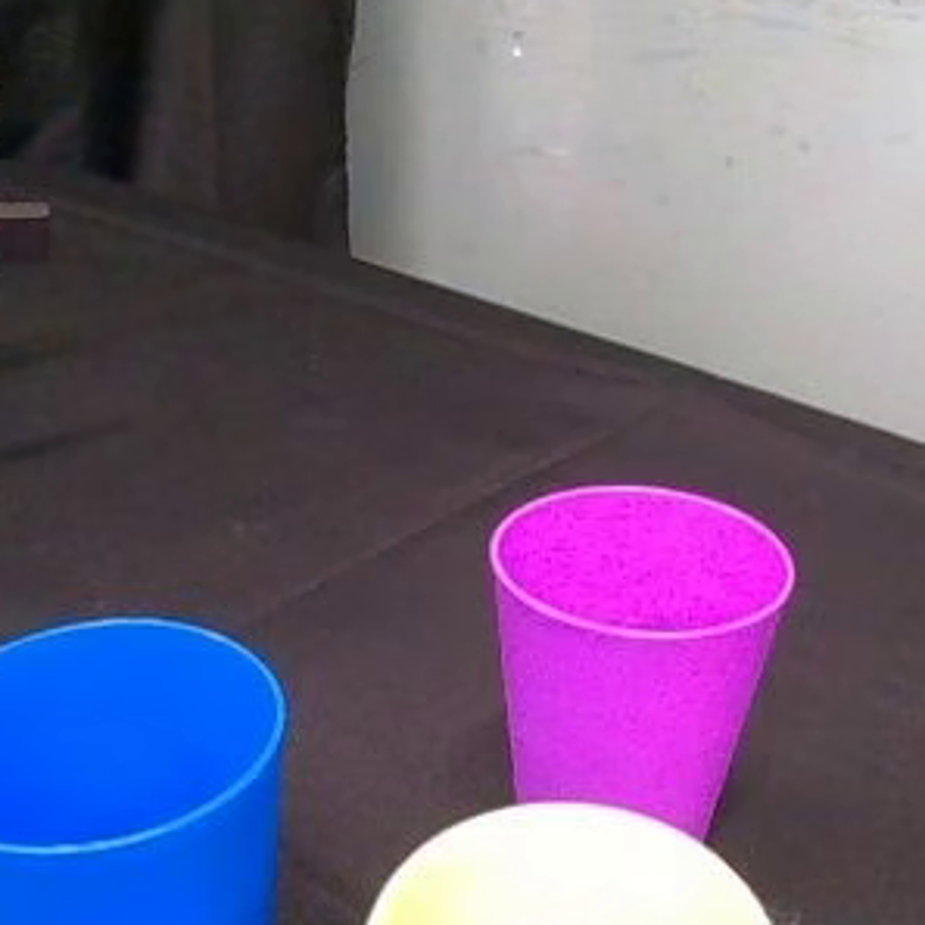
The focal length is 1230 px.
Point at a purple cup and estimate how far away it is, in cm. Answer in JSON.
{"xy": [646, 596], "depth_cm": 30.0}
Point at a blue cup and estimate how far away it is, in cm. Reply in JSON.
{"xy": [91, 767], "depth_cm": 24.5}
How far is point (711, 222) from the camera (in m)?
0.818
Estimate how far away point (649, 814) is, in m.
0.267
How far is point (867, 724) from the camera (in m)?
0.347
